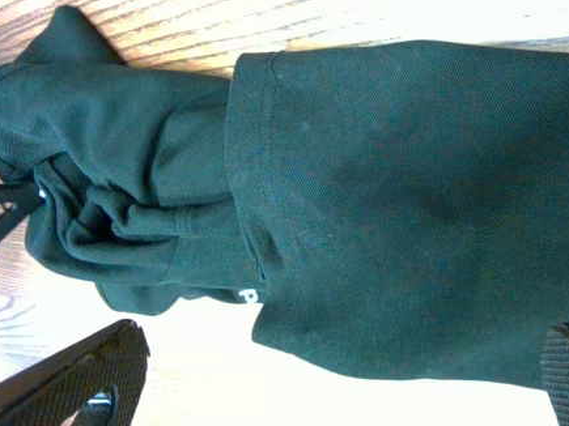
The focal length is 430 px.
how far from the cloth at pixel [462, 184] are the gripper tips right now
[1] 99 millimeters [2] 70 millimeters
[1]

